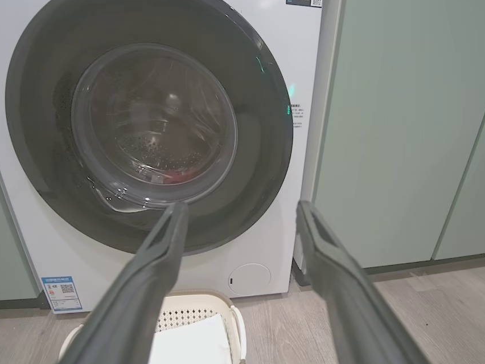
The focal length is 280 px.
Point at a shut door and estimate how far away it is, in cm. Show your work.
Location: (40, 167)
Edges: (6, 117), (292, 117)
Apparent size = 292 - 6 = 286 px
Physical size: about 49.7 cm
Distance from the camera = focal length * physical size / apparent size = 280 * 49.7 / 286 = 48.7 cm
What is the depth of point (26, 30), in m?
0.414
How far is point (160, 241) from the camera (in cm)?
9.1
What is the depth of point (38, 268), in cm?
62.1
